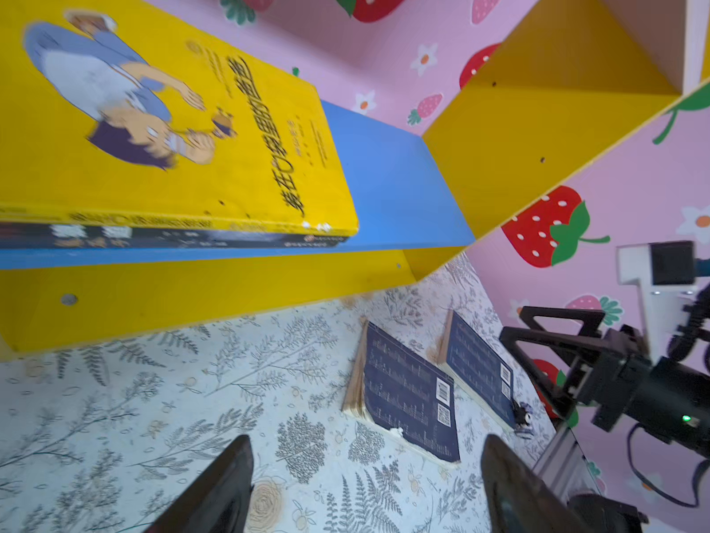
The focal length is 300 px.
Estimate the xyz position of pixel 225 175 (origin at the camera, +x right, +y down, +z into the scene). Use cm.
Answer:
(-8.0, -5.2, 19.2)

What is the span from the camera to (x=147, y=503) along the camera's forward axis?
23.4 centimetres

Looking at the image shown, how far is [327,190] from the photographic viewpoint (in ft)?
0.789

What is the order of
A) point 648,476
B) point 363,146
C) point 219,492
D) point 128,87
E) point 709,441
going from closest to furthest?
point 219,492, point 128,87, point 709,441, point 363,146, point 648,476

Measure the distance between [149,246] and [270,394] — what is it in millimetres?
203

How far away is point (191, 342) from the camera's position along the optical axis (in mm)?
307

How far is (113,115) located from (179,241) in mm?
67

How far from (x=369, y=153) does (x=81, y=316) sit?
0.331 m

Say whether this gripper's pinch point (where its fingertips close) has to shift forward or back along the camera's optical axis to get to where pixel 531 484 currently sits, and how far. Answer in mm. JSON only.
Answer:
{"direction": "back", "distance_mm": 25}

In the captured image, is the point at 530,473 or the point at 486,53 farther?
the point at 486,53

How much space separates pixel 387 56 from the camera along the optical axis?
1.939 ft

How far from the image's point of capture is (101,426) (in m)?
0.242

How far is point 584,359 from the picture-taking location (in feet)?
0.716

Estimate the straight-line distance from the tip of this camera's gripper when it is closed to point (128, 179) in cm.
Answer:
16.5

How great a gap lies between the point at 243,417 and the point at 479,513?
358 millimetres

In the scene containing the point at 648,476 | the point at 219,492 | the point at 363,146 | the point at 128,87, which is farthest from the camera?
the point at 648,476

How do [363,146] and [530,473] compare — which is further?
[363,146]

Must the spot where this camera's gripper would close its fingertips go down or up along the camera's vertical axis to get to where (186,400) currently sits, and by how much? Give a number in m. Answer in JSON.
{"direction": "down", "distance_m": 0.062}

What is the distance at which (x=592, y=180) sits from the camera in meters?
0.584

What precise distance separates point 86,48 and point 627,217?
0.760 meters

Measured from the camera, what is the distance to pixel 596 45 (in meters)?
0.336

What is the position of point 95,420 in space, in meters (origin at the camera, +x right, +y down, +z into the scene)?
(-0.206, 0.115, 0.242)

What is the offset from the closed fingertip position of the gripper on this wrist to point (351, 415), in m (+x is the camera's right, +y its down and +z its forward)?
(-0.007, 0.116, 0.267)

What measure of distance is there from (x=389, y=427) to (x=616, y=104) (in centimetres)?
43.8

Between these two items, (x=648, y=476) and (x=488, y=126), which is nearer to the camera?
(x=488, y=126)

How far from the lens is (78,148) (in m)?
0.150

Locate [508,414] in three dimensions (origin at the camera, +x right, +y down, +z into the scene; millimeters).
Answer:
(281, 253, 518)
